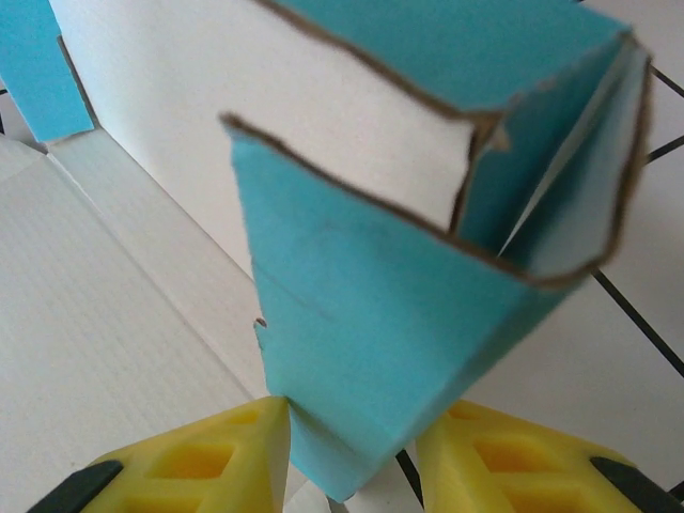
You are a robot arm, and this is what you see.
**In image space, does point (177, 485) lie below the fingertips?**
Yes

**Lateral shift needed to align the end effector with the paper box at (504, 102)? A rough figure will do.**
Right: 11 millimetres

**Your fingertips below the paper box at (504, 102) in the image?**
Yes

